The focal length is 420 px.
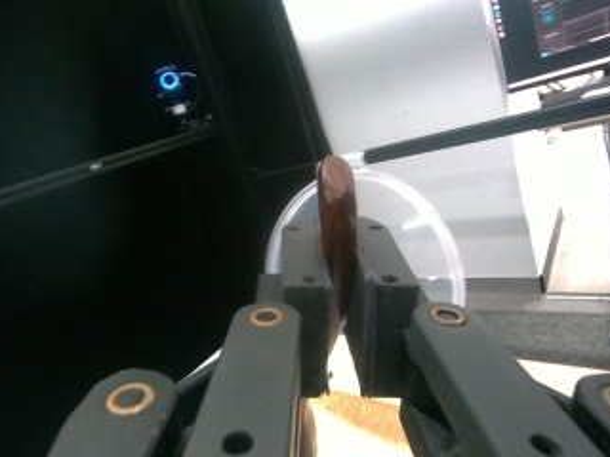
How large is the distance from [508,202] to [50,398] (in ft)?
5.233

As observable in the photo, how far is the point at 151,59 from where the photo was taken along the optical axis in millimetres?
1325

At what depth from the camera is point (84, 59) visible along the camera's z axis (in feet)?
3.819

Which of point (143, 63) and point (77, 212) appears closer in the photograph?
point (77, 212)

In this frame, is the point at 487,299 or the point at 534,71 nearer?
the point at 534,71

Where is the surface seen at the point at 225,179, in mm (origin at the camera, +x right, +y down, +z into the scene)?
(-288, -176, 1500)

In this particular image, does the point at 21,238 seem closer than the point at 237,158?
Yes

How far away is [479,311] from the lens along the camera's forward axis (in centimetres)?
169.9

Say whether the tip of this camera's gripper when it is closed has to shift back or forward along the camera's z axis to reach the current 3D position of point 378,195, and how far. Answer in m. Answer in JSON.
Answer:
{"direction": "forward", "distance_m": 0.167}

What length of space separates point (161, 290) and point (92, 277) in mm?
215

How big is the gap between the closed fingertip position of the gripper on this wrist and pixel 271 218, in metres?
1.463

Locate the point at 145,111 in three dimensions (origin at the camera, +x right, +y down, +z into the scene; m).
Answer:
(-0.506, -0.372, 1.299)

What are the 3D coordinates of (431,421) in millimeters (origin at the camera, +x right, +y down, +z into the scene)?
(21, 32, 70)

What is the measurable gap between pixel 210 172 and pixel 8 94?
62.1cm

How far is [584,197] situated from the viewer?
2.305 metres

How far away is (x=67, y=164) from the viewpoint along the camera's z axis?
1099 mm

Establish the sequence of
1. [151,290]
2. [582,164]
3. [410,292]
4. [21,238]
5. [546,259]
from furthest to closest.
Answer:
[582,164]
[546,259]
[151,290]
[21,238]
[410,292]

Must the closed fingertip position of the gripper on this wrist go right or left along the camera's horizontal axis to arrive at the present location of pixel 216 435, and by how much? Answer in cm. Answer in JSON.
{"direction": "left", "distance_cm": 1.6}

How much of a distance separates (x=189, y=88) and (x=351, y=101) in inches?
26.93

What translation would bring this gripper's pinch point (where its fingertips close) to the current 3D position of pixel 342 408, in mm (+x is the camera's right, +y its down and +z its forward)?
(20, 121, 181)

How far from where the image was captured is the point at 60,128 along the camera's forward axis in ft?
3.594

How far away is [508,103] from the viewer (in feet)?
4.909

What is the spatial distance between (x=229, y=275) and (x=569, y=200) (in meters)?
1.950

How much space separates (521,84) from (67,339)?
65.23 inches

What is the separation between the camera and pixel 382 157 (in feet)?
3.901

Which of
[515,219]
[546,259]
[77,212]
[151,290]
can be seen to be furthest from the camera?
[546,259]

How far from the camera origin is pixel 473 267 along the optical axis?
1.746 metres
